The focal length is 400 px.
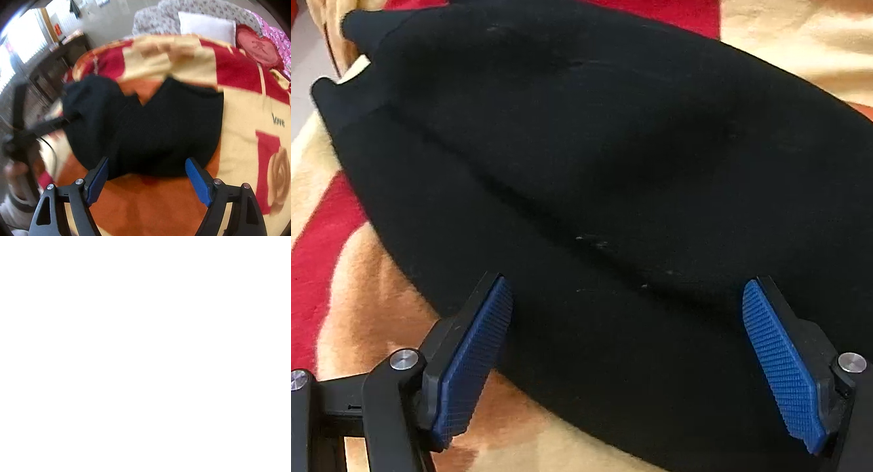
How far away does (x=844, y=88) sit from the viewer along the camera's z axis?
203mm

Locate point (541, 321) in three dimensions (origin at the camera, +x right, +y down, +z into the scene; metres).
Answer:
(-0.013, 0.028, 0.130)

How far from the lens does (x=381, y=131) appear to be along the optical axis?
0.160 meters

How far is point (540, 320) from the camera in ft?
0.428

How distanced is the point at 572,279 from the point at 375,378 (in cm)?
7.7

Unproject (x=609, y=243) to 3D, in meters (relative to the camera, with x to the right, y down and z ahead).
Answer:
(0.009, 0.003, 0.136)

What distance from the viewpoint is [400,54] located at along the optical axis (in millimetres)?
153

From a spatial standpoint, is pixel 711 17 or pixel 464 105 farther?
pixel 711 17

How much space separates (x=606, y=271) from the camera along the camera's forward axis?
0.451 feet

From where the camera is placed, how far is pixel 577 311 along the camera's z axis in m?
0.132

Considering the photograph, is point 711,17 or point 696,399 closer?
point 696,399

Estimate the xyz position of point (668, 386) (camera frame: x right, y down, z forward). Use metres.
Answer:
(0.026, 0.049, 0.122)

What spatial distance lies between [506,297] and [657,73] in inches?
3.90

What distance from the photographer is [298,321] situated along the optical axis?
5.39 inches

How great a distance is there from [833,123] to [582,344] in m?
0.134

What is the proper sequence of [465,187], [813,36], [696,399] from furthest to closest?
[813,36], [465,187], [696,399]

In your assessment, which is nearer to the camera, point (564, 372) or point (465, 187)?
point (564, 372)

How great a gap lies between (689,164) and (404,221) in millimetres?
110

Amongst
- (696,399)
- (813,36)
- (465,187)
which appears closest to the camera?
(696,399)

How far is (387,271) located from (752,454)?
150 mm

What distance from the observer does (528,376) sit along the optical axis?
0.129 meters

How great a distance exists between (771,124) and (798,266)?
0.192 ft

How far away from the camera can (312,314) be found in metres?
0.139
